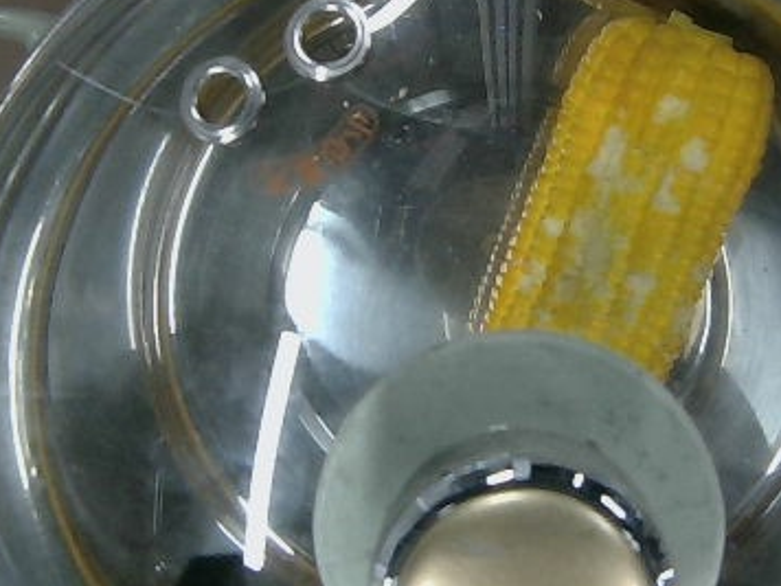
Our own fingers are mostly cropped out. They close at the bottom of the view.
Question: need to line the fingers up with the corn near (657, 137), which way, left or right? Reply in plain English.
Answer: Compared with the jaws, the corn near (657, 137) is off to the right.

